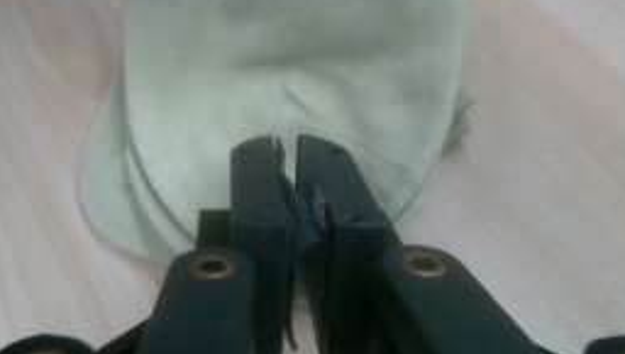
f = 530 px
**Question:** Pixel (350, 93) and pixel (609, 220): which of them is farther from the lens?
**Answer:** Pixel (609, 220).

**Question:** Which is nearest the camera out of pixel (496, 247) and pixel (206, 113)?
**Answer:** Pixel (206, 113).

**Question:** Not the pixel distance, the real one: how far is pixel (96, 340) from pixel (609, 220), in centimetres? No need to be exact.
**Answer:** About 13 centimeters.

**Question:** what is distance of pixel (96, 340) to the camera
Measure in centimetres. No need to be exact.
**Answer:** About 12 centimeters.

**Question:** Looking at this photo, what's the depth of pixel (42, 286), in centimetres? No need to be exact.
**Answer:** About 12 centimeters.

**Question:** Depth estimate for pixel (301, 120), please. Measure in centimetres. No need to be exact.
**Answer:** About 11 centimeters.

